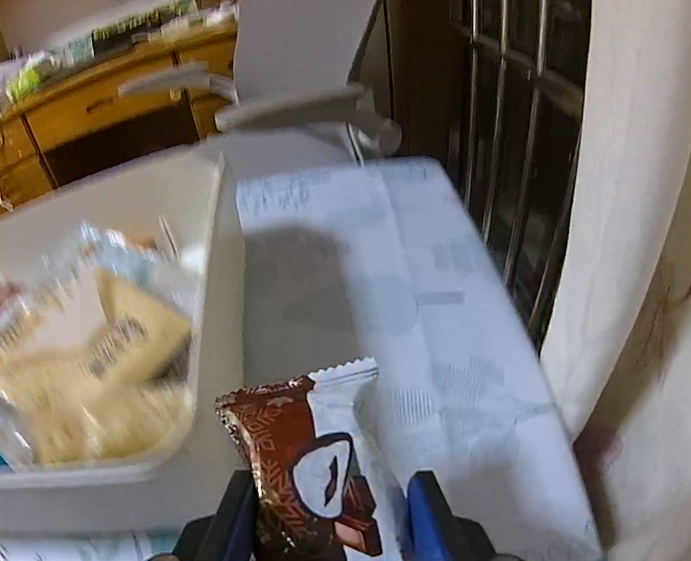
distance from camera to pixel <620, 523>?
around 19.2cm

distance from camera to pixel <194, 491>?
around 13.8cm

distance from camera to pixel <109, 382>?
around 19.1cm

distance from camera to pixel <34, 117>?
around 93.9cm

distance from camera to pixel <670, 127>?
around 10.4cm

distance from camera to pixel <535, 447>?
around 19.0cm

